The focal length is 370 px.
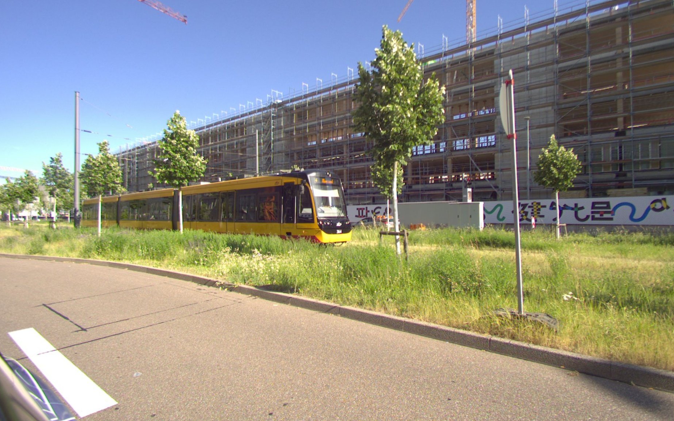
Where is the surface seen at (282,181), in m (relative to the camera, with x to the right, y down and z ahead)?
(-2.40, -1.21, 15.90)

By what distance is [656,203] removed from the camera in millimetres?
26287

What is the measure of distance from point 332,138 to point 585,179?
3778 centimetres

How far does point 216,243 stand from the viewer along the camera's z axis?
11490mm

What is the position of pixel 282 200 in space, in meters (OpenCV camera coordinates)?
(-2.36, -0.40, 15.70)

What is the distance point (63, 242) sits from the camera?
1551cm

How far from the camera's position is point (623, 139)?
33.6 meters

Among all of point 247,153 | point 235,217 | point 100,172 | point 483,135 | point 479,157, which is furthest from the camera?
point 247,153

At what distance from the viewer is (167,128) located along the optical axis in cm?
1451

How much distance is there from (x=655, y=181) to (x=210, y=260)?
38.5 m

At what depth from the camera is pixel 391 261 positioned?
6107 millimetres

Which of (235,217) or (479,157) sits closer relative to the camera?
(235,217)

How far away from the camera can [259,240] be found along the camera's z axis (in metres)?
14.7

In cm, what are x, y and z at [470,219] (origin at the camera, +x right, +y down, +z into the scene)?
(876, 57, 2419)

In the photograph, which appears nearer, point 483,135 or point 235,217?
point 235,217

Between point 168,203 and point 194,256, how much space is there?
15.9 metres

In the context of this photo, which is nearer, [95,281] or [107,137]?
[95,281]

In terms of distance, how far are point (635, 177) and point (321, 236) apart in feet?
107

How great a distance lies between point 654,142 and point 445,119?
35145 millimetres

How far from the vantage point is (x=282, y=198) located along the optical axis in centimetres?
1581

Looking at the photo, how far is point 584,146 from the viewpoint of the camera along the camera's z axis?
35.3 m

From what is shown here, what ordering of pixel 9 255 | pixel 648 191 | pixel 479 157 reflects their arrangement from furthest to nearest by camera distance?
pixel 479 157, pixel 648 191, pixel 9 255

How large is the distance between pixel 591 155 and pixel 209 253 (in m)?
38.5
